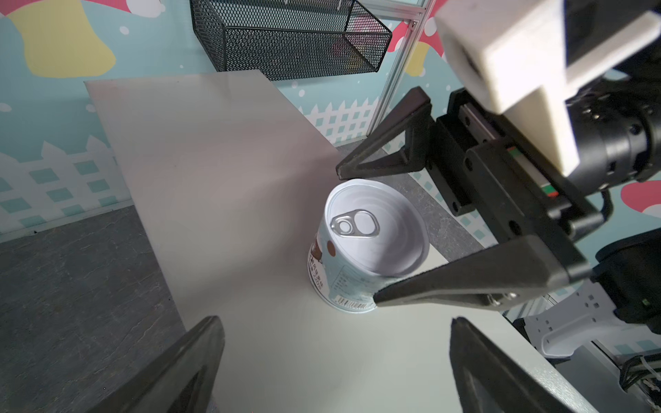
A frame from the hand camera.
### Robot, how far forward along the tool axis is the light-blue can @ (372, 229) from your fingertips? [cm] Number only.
6.7

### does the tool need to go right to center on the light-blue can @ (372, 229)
Yes.

